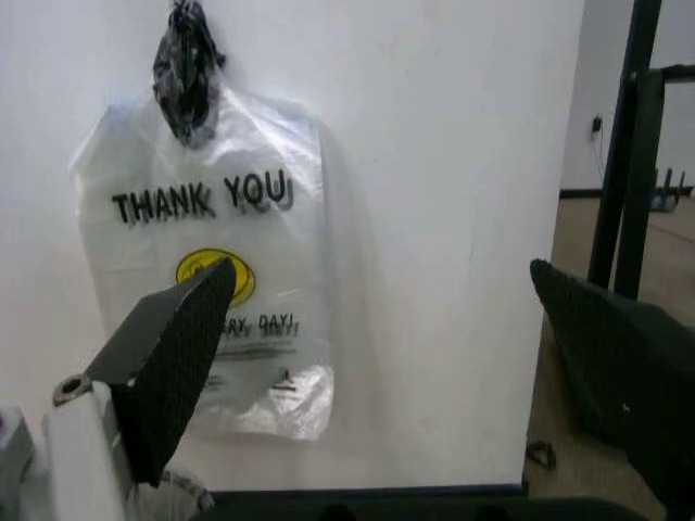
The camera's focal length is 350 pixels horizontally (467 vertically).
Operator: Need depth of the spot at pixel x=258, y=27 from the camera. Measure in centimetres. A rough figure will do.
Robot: About 45 centimetres.
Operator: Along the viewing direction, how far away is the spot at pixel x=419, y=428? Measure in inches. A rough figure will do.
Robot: 23 inches, roughly.
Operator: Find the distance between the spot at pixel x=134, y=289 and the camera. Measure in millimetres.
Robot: 501 millimetres.
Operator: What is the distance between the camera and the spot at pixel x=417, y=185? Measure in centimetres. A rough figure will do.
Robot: Maybe 50 centimetres.
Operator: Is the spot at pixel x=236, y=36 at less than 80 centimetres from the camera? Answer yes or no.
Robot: yes
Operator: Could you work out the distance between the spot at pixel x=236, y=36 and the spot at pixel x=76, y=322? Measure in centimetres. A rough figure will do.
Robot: roughly 41 centimetres
